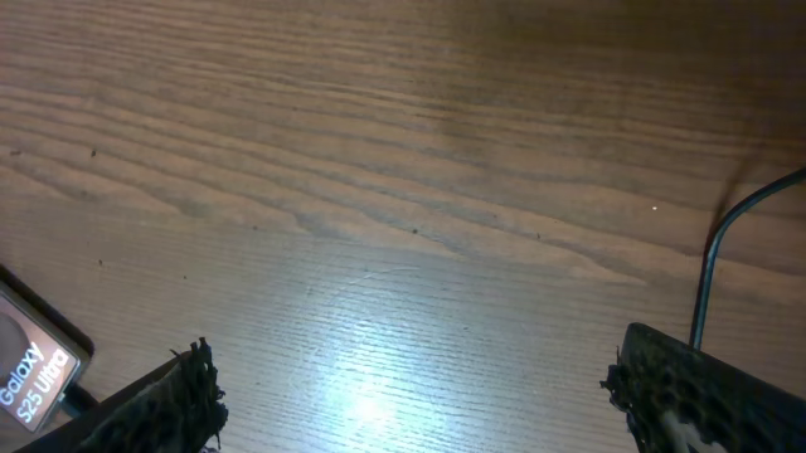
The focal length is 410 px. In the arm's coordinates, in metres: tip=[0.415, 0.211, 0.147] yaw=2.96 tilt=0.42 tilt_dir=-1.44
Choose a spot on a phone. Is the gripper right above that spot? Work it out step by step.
Phone: at (43, 357)
Going straight down, the gripper lands at: (435, 276)
Error right in the picture ~ -0.271 m
Error up in the picture ~ -0.065 m
Picture right, in the arm's axes = (cos(yaw), sin(yaw)) = (cos(2.96), sin(2.96)) = (-0.984, 0.181)
Picture up, in the arm's axes = (-sin(yaw), cos(yaw)) = (-0.181, -0.984)
Move = error right * picture right + error up * picture up = -0.271 * (-0.984, 0.181) + (-0.065) * (-0.181, -0.984) = (0.278, 0.015) m
New position = tip + move = (0.415, 0.211) + (0.278, 0.015) = (0.693, 0.226) m
Distance to move = sqrt(0.278**2 + 0.015**2) = 0.278 m
Lined up (within 0.02 m)? 0.278 >= 0.02, so no
